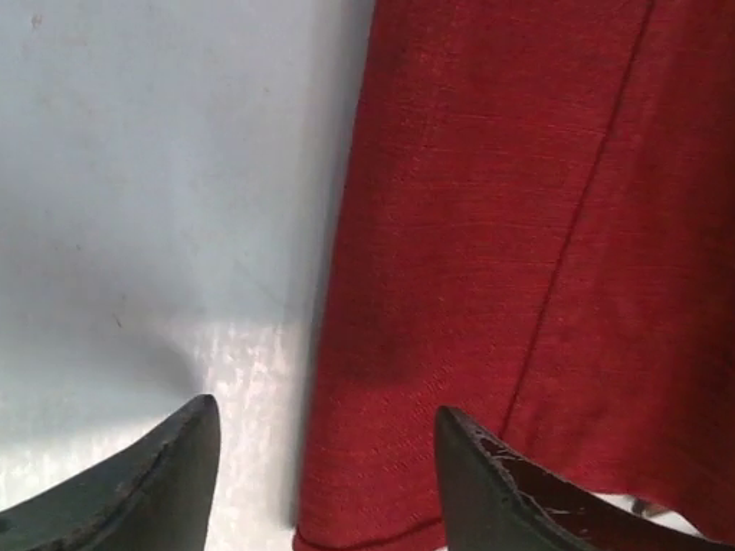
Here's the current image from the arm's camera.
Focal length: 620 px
| lateral gap from the fingertips to the cloth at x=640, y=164 | Right 9.1 cm. |
| axial distance tip to the cloth | 7.2 cm. |
